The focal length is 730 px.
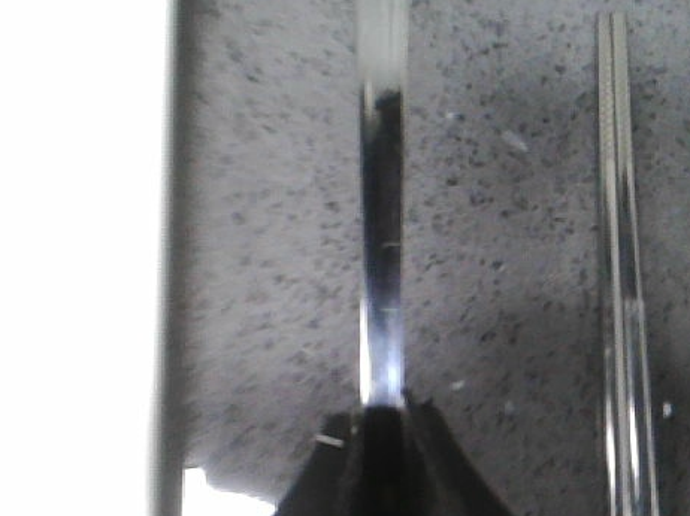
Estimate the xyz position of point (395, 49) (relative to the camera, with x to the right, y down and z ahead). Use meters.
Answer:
(0.008, -0.033, 0.118)

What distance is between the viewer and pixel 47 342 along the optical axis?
191 millimetres

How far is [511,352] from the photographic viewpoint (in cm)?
18.6

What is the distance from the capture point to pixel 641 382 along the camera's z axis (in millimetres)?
183

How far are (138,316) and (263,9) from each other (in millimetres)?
87

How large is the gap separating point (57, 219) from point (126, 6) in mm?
59

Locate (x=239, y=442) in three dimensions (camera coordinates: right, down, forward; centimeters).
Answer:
(-2.7, 4.7, 18.7)

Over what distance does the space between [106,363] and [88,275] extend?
2.3 centimetres

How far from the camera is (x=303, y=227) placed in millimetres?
192

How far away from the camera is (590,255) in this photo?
0.187 metres

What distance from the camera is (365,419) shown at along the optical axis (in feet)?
0.351

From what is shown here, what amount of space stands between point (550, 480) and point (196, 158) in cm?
12.3

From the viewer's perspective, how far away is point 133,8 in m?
0.197

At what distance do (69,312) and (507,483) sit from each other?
119 millimetres

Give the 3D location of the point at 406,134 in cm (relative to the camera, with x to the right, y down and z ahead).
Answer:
(1.6, -3.2, 19.3)

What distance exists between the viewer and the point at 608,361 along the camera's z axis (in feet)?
0.603

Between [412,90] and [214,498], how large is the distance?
0.117 m

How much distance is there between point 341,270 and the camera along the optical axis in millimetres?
190
